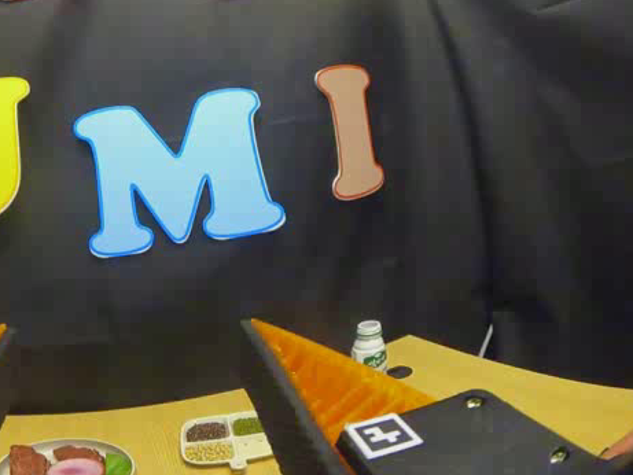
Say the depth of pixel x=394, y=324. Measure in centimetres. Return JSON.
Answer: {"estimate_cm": 111.5}
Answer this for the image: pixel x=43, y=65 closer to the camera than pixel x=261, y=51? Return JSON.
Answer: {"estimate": true}
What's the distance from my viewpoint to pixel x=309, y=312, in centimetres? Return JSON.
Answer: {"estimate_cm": 98.1}
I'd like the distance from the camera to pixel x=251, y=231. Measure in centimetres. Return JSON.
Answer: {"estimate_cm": 89.2}
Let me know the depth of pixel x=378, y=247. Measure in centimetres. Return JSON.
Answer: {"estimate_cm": 106.4}
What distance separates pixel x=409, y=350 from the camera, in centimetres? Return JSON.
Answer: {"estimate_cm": 103.7}
